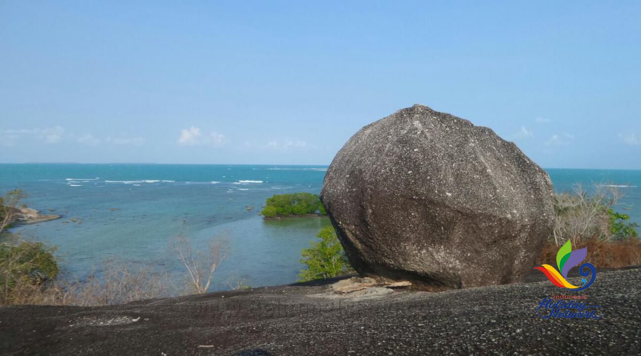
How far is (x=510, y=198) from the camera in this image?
29.5 ft

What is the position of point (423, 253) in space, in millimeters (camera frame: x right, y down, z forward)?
(2139, 1567, 8906)

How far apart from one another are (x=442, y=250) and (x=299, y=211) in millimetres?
50494

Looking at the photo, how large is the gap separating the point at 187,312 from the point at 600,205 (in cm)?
2459

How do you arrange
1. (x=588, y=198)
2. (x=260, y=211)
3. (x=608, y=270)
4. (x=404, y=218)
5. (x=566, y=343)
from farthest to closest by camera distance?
(x=260, y=211), (x=588, y=198), (x=608, y=270), (x=404, y=218), (x=566, y=343)

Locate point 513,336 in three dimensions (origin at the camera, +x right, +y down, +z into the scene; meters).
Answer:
(2.32, 1.91, 5.15)

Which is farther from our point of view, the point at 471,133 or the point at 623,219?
the point at 623,219

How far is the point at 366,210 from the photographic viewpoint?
29.2 ft

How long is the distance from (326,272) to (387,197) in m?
15.4

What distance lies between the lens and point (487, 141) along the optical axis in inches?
393

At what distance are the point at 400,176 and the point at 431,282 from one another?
8.22ft

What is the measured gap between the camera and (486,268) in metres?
9.20

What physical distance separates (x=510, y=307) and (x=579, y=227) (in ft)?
61.1

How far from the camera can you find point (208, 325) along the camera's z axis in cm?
739

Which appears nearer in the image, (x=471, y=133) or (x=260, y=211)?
(x=471, y=133)

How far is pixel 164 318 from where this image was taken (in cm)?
779

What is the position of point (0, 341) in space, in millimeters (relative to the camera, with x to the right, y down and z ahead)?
(-5075, 2595, 6797)

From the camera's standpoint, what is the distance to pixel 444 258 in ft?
29.2

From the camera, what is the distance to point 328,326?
6.57m

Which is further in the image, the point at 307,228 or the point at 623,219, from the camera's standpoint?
the point at 307,228

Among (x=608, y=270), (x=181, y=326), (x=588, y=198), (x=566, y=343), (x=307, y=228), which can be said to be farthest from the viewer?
(x=307, y=228)

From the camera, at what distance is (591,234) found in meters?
22.2

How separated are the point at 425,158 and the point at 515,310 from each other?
143 inches
